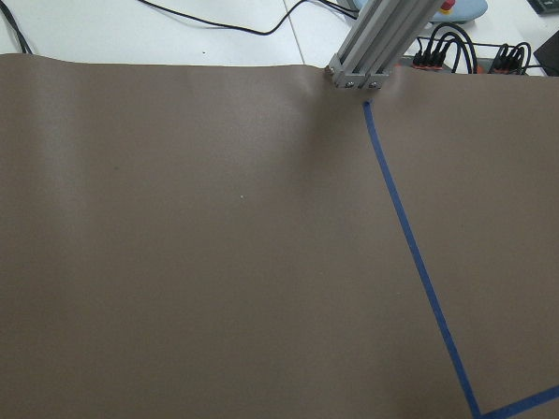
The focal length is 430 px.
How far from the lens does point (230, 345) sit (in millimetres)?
355

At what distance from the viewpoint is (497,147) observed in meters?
0.555

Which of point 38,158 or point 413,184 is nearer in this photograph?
point 38,158

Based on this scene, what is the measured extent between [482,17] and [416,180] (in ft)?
1.860

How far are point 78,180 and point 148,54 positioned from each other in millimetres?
274

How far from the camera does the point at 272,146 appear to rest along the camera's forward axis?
0.447 m

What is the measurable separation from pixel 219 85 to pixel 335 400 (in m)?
0.325

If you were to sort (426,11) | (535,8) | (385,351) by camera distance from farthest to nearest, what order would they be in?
(535,8) > (426,11) > (385,351)

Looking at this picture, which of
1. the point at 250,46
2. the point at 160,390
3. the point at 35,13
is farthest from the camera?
the point at 250,46

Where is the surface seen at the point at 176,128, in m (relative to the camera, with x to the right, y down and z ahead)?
(-0.099, -0.078, 0.422)

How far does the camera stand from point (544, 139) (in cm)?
59.3

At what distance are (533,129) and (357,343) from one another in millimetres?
417

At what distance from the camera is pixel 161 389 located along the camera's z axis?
1.072 feet

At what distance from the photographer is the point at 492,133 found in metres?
0.564

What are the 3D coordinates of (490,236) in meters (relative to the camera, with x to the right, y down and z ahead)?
(0.239, 0.030, 0.490)

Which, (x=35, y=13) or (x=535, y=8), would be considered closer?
(x=35, y=13)

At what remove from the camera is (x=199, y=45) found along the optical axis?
2.008ft

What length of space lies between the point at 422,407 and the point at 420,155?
272mm

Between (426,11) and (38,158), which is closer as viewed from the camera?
(38,158)

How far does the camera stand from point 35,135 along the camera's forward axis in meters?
0.376

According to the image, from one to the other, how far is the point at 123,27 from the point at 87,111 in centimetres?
24.2

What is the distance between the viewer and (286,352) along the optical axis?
367 mm

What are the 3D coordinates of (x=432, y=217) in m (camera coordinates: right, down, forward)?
(0.168, 0.009, 0.475)
